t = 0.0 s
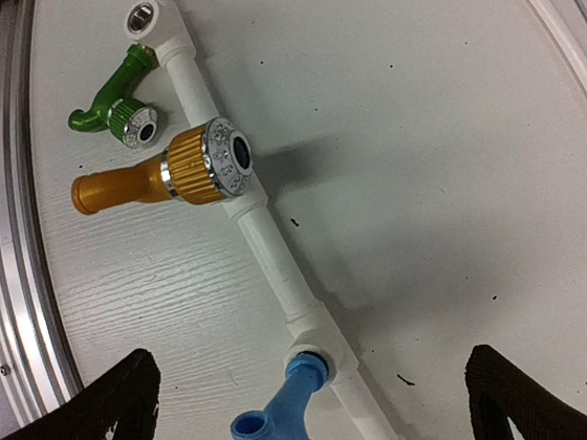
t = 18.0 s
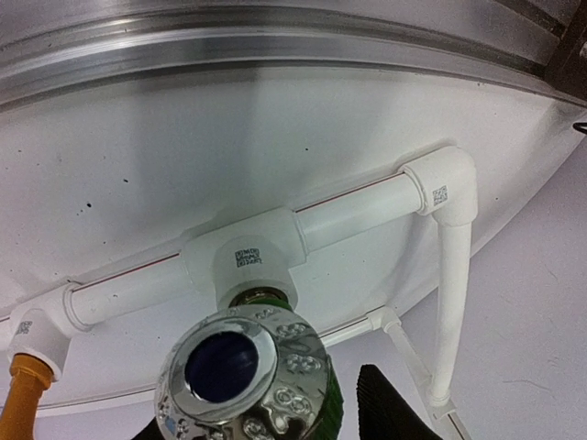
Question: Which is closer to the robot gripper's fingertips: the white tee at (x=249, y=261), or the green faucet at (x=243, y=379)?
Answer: green faucet

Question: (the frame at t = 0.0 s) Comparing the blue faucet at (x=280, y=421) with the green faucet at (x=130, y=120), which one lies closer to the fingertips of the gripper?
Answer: blue faucet

